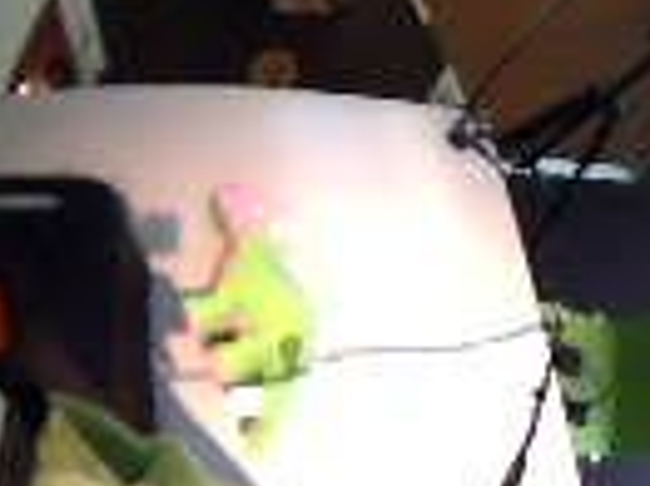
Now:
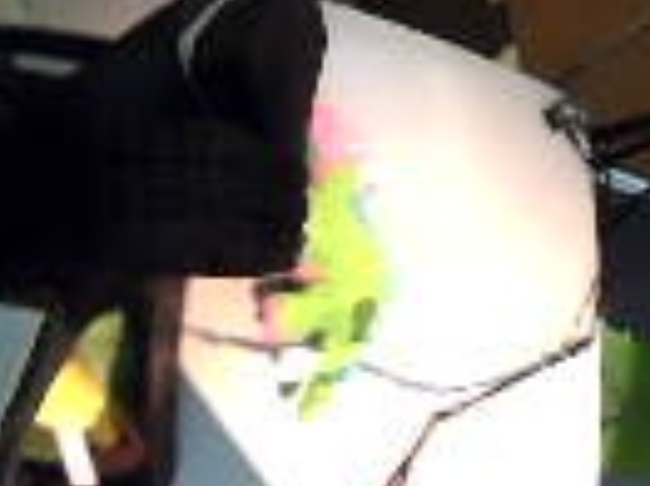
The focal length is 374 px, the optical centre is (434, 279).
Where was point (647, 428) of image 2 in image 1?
[635, 403]
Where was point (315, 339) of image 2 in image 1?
[256, 377]
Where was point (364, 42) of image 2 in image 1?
[263, 113]
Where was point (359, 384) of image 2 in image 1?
[308, 410]
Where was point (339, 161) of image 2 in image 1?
[250, 223]
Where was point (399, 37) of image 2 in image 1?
[294, 100]
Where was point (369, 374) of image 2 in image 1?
[316, 400]
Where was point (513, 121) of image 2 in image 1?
[418, 152]
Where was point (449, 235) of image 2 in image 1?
[367, 265]
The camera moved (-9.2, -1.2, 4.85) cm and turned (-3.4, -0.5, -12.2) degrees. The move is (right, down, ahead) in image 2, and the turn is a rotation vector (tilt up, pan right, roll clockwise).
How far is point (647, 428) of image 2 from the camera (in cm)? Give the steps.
In image 1: (635, 403)
Lens distortion: too large to triangulate
Depth by eye ≈ 89.6 cm
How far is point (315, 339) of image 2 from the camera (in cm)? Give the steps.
In image 1: (256, 377)
Lens distortion: too large to triangulate
Depth by eye ≈ 31.1 cm
